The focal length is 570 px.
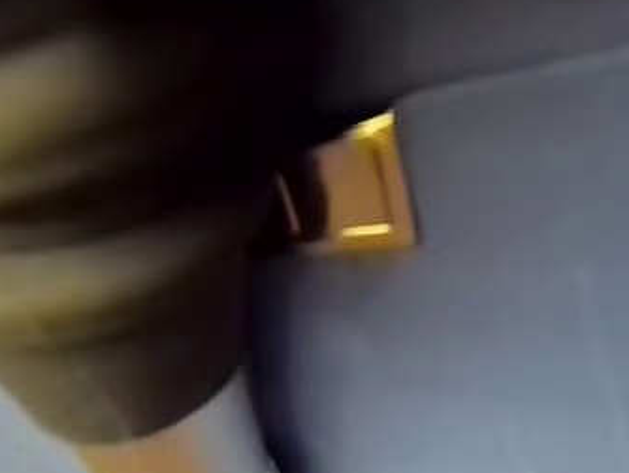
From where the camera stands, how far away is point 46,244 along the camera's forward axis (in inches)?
2.22

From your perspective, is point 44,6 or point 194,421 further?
point 194,421

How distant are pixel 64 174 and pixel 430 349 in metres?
0.05

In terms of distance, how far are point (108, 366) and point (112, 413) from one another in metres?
0.01

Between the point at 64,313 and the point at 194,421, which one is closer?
the point at 64,313

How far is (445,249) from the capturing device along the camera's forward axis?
0.223ft

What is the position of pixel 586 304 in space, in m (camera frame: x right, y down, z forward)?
(0.026, 0.007, 0.056)

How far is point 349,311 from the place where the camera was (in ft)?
0.28

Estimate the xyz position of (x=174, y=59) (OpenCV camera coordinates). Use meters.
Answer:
(-0.017, -0.021, 0.073)

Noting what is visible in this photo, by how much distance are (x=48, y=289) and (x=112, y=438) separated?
0.096 feet

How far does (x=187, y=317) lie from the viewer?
0.262ft

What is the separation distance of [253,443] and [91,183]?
0.156ft

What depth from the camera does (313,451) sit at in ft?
0.31

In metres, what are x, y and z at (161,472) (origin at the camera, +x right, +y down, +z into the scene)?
(-0.024, 0.037, 0.084)

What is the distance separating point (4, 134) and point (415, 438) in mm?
68

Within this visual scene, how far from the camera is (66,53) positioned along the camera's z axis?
0.07 m

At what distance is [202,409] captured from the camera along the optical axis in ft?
0.27

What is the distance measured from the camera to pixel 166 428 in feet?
0.26

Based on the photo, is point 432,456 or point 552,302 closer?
point 552,302

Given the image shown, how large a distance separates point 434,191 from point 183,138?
1.30 inches

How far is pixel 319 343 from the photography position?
88 mm
